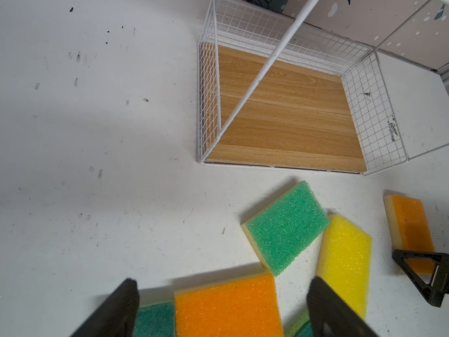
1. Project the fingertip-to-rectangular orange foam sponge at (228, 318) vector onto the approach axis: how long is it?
approximately 3.0 inches
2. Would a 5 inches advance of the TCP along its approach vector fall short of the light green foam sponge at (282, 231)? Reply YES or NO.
YES
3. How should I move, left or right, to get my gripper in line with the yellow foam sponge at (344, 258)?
right
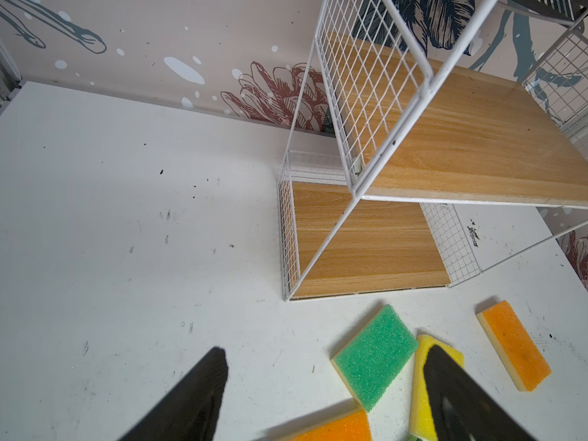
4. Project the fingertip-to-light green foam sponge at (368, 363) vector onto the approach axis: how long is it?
approximately 5.8 inches
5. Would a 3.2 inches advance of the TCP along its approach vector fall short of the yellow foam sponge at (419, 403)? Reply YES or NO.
YES
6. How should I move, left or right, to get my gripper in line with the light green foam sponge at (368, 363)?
right
